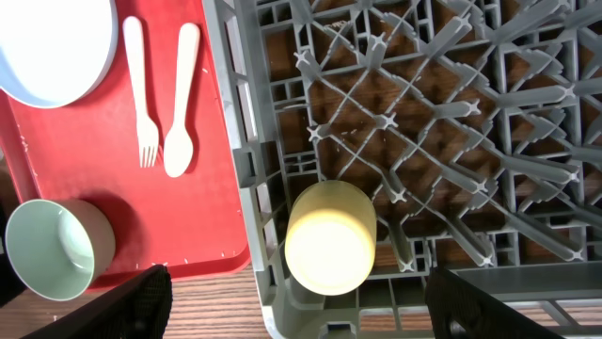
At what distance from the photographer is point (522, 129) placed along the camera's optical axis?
0.866 ft

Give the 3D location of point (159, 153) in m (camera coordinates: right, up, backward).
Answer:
(-0.154, 0.017, -0.339)

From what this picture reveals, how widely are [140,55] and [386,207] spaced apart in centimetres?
29.7

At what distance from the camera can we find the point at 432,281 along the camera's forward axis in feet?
0.298

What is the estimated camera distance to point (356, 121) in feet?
0.969

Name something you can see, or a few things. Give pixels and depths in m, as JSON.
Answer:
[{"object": "plate", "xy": [47, 47], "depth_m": 0.345}]

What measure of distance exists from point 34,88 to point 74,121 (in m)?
0.062

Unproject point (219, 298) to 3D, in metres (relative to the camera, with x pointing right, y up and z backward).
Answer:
(-0.092, -0.153, -0.357)

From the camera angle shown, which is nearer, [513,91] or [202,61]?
[513,91]

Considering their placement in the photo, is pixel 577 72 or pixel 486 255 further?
pixel 577 72

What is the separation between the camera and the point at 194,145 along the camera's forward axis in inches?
13.00

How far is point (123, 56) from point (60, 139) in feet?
0.435

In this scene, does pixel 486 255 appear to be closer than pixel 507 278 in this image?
Yes

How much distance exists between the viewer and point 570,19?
0.243 m

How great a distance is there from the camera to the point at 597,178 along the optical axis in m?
0.258

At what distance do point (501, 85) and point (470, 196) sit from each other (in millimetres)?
100

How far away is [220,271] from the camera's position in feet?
1.105

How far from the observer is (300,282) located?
0.630ft
